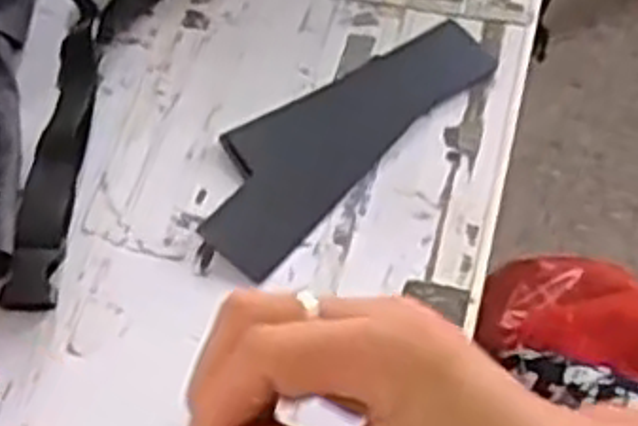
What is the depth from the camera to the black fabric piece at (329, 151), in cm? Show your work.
Edge pixels: (202, 252), (455, 22)
True span across the line of sight ≈ 18.6 cm
Span in the image = √((455 − 202)² + (252 − 22)²) = 342 px
Focal length ≈ 1080 px
Distance from the camera = focal length × true span ÷ span in the image = 1080 × 18.6 ÷ 342 = 58.7 cm
